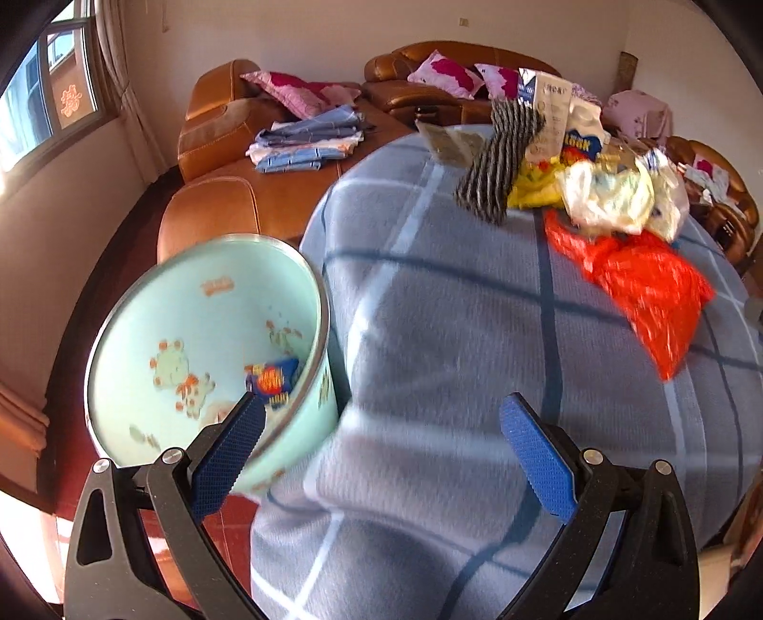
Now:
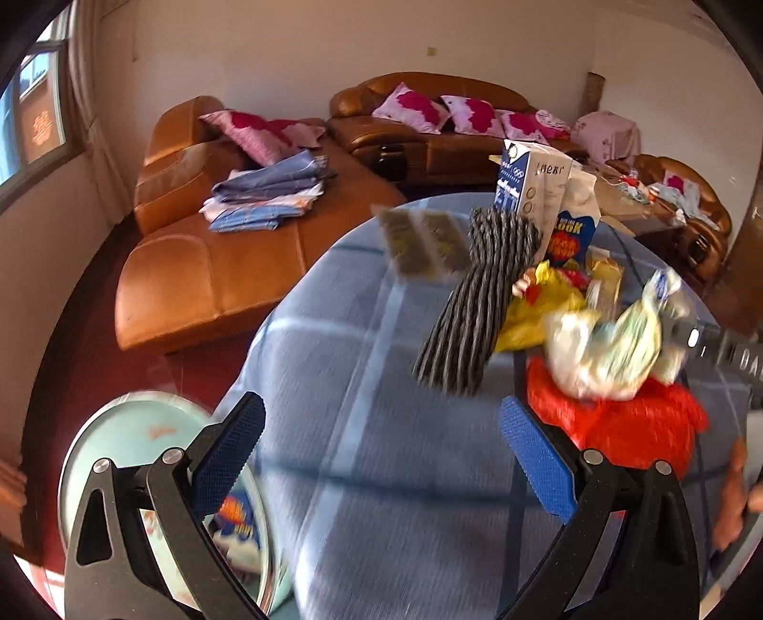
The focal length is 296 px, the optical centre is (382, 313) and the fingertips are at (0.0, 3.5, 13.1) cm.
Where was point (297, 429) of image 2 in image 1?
[360, 233]
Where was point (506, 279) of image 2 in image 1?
[519, 141]
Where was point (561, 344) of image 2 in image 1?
[571, 186]
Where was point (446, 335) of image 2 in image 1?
[477, 169]
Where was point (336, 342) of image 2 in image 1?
[391, 189]
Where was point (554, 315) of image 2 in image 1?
[562, 173]
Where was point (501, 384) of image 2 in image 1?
[525, 227]
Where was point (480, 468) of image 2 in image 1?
[512, 270]
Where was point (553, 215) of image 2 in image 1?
[561, 128]
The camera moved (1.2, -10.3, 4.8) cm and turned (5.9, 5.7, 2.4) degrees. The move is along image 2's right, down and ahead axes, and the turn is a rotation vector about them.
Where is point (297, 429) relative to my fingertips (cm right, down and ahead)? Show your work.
Match in image 1: (360, 233)
Lens distortion: too large to triangulate
Depth by eye ≈ 15.9 cm
Right of the camera ≈ -5.0 cm
Down from the camera ≈ 6.8 cm
Offset = (right, down, depth) − fingertips = (-5.0, 6.8, 15.9) − (0.0, 3.5, 13.1) = (-5.0, 3.3, 2.8) cm
If I closed now, would that point be between the fingertips? no
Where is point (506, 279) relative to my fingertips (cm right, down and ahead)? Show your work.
Match in image 1: (519, 141)
Lens distortion: too large to triangulate
Depth by eye ≈ 16.4 cm
Right of the camera ≈ 7.4 cm
Down from the camera ≈ -2.0 cm
Offset = (right, down, depth) − fingertips = (7.4, -2.0, 16.4) − (0.0, 3.5, 13.1) = (7.4, -5.5, 3.3) cm
If I closed now, would that point be between the fingertips? no
